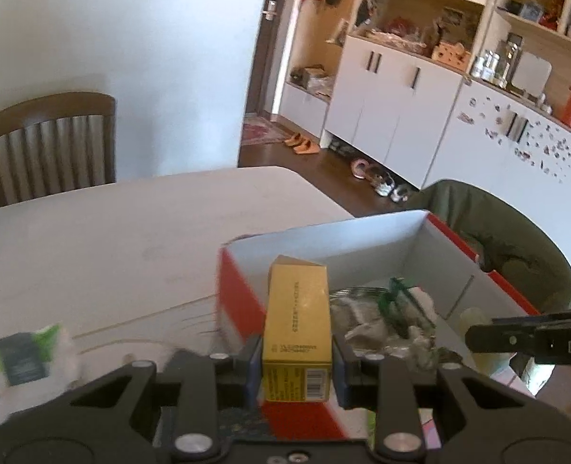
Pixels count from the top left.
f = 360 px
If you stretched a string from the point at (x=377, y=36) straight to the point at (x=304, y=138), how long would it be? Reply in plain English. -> Taking depth into account, the point at (x=377, y=36) and the point at (x=304, y=138) are 3.3 ft apart.
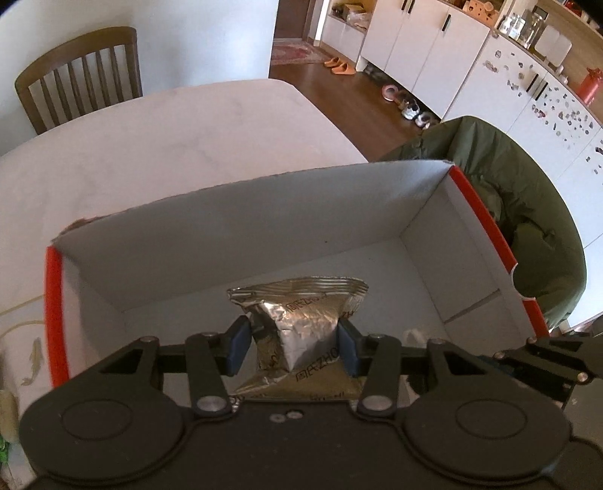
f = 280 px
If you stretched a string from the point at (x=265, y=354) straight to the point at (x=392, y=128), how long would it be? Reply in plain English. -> Taking depth into account, the point at (x=265, y=354) and the point at (x=392, y=128) are 6.5 ft apart.
